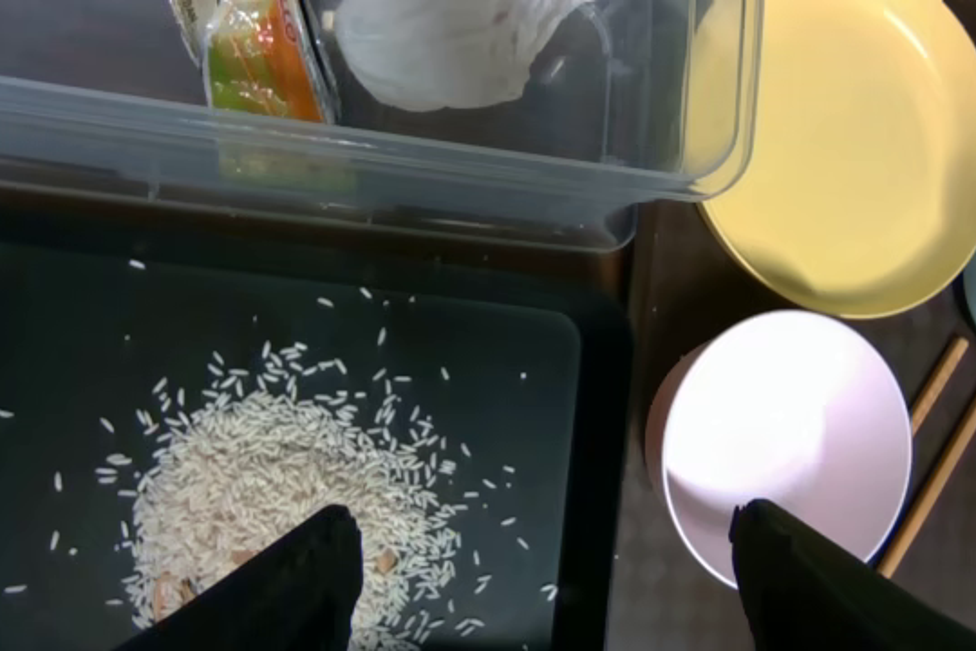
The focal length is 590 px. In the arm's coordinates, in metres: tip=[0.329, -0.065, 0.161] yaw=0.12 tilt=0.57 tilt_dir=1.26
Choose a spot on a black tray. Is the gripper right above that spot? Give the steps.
Black tray: at (56, 301)
Spot straight below the gripper: (441, 423)
Offset right in the image ≈ -0.147 m
Offset up in the image ≈ 0.050 m
Image right, in the arm's axes = (cos(yaw), sin(yaw)) = (cos(0.12), sin(0.12)) = (0.993, 0.120)
Image up, in the arm's axes = (-sin(yaw), cos(yaw)) = (-0.120, 0.993)
Move = offset right · image right + offset up · image up = -0.147 · (0.993, 0.120) + 0.050 · (-0.120, 0.993) = (-0.152, 0.032) m
Target = tip + move = (0.329, -0.065) + (-0.152, 0.032) = (0.177, -0.033) m
Length of the move = √((-0.152)² + 0.032²) = 0.155 m
Lined up (within 0.02 m)? 0.155 ≥ 0.02, so no
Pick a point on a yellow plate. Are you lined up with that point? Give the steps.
Yellow plate: at (852, 216)
Spot straight below the gripper: (441, 423)
Offset right in the image ≈ 0.212 m
Offset up in the image ≈ 0.104 m
Image right, in the arm's axes = (cos(yaw), sin(yaw)) = (cos(0.12), sin(0.12)) = (0.993, 0.120)
Image up, in the arm's axes = (-sin(yaw), cos(yaw)) = (-0.120, 0.993)
Move = offset right · image right + offset up · image up = 0.212 · (0.993, 0.120) + 0.104 · (-0.120, 0.993) = (0.198, 0.129) m
Target = tip + move = (0.329, -0.065) + (0.198, 0.129) = (0.527, 0.064) m
Length of the move = √(0.198² + 0.129²) = 0.236 m
Lined up (within 0.02 m)? 0.236 ≥ 0.02, so no
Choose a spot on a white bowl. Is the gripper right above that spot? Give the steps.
White bowl: at (787, 424)
Spot straight below the gripper: (441, 423)
Offset right in the image ≈ 0.168 m
Offset up in the image ≈ -0.003 m
Image right, in the arm's axes = (cos(yaw), sin(yaw)) = (cos(0.12), sin(0.12)) = (0.993, 0.120)
Image up, in the arm's axes = (-sin(yaw), cos(yaw)) = (-0.120, 0.993)
Move = offset right · image right + offset up · image up = 0.168 · (0.993, 0.120) + (-0.003) · (-0.120, 0.993) = (0.167, 0.017) m
Target = tip + move = (0.329, -0.065) + (0.167, 0.017) = (0.496, -0.048) m
Length of the move = √(0.167² + 0.017²) = 0.168 m
Lined up (within 0.02 m)? 0.168 ≥ 0.02, so no
